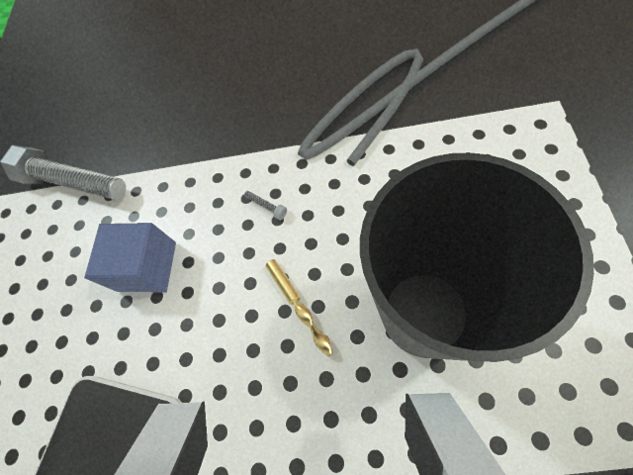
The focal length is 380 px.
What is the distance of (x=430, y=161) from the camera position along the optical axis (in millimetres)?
134

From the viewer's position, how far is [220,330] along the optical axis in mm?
231

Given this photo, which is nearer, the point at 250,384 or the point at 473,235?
the point at 473,235

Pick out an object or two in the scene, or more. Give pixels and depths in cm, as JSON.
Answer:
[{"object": "cup", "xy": [475, 259], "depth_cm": 18.3}, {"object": "cube", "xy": [131, 257], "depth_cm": 21.8}, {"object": "bolt", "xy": [267, 205], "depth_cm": 25.2}]

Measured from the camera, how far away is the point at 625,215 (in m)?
0.228

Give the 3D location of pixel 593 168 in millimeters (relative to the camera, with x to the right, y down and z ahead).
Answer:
(176, -43, 241)

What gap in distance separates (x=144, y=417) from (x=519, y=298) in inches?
7.80

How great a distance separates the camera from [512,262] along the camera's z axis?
0.516 feet

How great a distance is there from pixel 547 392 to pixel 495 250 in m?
0.090

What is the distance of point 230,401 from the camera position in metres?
0.214

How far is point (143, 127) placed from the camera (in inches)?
11.89

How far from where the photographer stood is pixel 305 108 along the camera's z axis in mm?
289

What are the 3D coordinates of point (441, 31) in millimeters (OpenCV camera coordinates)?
(99, -163, 302)

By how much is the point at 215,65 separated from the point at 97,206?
0.484 feet

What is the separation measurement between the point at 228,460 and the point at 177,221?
15.2cm

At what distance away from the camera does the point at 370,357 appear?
214 mm

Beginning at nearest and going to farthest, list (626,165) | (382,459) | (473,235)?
1. (473,235)
2. (382,459)
3. (626,165)
